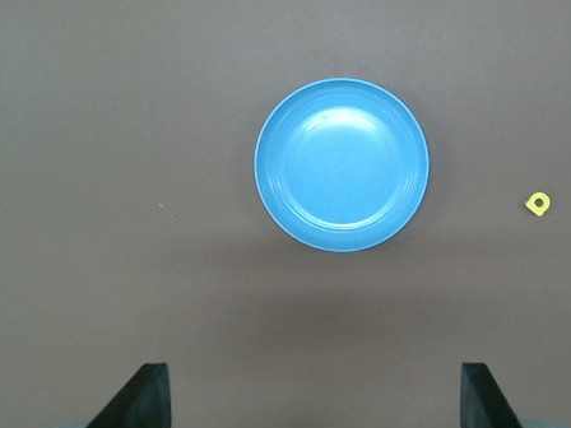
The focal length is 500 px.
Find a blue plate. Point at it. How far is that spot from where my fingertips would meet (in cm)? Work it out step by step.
Where the fingertips would meet: at (317, 374), depth: about 16.4 cm
Blue plate: at (342, 157), depth: about 57.7 cm
Forward = object depth - fingertip depth = 57.7 - 16.4 = 41.3 cm
Right of the fingertips: about 0.4 cm
Down from the fingertips: about -9.8 cm
Distance = sqrt(forward^2 + right^2 + down^2) = sqrt(41.3^2 + 0.4^2 + (-9.8)^2) = 42.4 cm
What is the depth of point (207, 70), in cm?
57.3
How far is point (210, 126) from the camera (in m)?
0.58
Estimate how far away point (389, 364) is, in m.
0.61
